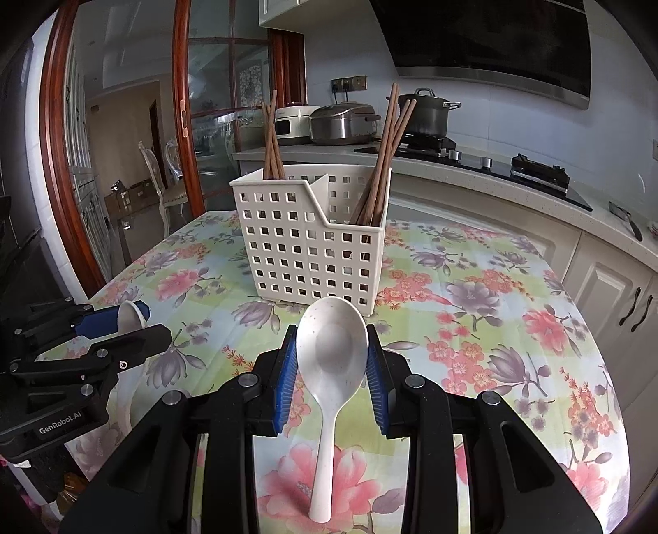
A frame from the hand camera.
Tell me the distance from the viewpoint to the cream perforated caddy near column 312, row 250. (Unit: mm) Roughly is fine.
248
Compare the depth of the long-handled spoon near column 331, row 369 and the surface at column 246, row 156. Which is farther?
surface at column 246, row 156
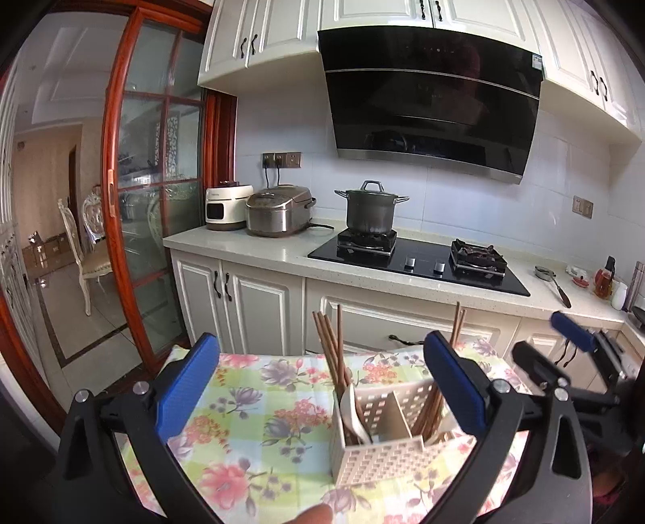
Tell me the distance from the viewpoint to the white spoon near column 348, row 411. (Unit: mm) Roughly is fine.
228
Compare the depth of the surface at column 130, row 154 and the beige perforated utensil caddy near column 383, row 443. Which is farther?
surface at column 130, row 154
